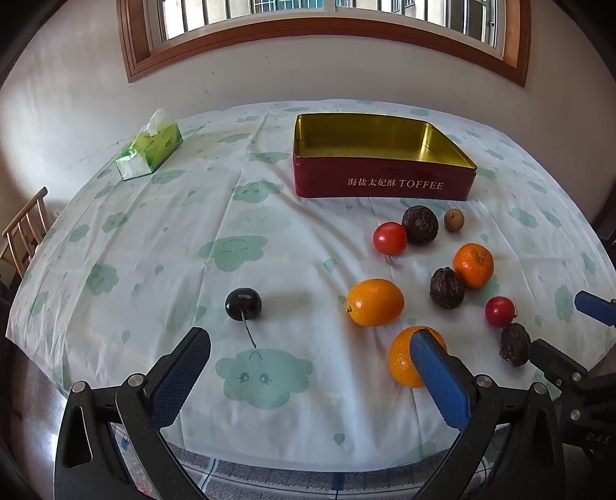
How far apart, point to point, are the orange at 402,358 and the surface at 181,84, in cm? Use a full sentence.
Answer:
distance from the orange at 402,358 to the surface at 181,84 is roughly 98.5 cm
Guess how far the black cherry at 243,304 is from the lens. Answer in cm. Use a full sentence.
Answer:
The black cherry at 243,304 sits 16.5 cm from the camera.
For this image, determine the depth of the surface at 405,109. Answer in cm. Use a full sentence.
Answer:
From where the picture was taken, the surface at 405,109 is about 53.2 cm away.
